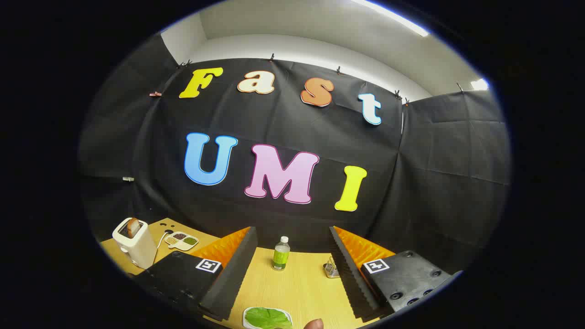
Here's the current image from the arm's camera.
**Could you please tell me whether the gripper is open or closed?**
The gripper is open.

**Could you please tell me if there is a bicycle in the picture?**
No, there isn't.

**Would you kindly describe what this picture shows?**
A fisheye view shows a gripper over a wooden table with a bottle and other items, in front of a black backdrop with colourful letters spelling "Fast UMI".

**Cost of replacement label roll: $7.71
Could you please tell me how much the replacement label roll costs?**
The replacement label roll costs $7.71.

**From where this photo was taken, how far away is the small green-labelled bottle at 281,253? Don't use digits.**
fifty-one centimetres

